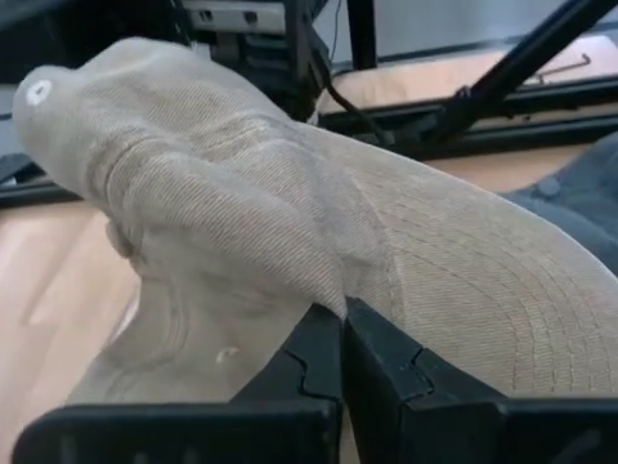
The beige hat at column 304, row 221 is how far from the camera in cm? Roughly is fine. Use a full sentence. In camera coordinates, the beige hat at column 304, row 221 has a depth of 11cm.
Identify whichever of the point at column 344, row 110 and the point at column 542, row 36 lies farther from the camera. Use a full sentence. Checking the point at column 344, row 110 against the point at column 542, row 36, the farther from the camera turns out to be the point at column 344, row 110.
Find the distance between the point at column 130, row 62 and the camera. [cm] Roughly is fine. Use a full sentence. The point at column 130, row 62 lies at roughly 13cm from the camera.
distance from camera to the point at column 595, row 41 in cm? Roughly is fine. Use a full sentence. Seen from the camera, the point at column 595, row 41 lies at a depth of 47cm.
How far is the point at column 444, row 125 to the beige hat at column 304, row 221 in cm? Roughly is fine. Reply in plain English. Straight-line distance, the point at column 444, row 125 to the beige hat at column 304, row 221: 31cm.
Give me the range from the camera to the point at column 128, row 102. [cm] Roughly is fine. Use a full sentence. The depth of the point at column 128, row 102 is 12cm.
